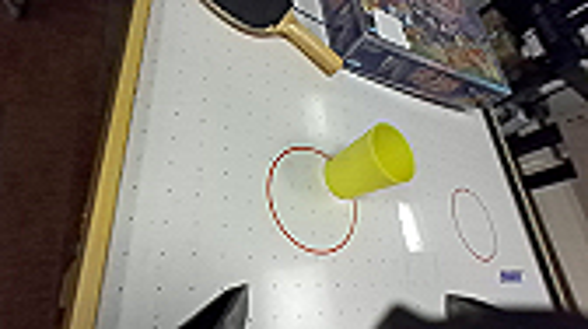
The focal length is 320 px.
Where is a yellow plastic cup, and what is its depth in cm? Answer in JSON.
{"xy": [372, 166], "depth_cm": 31.5}
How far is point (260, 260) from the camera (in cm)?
29.3
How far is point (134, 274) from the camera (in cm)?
23.3
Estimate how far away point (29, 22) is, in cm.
99.3
